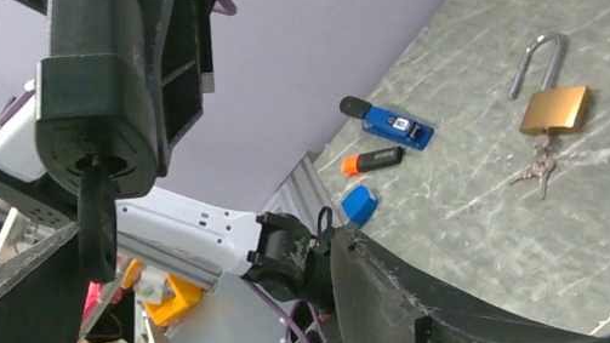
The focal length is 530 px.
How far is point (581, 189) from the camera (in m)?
0.465
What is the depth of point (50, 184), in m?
0.537
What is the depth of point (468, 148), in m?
0.604
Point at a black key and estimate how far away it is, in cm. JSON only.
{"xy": [96, 217], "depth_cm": 13.4}
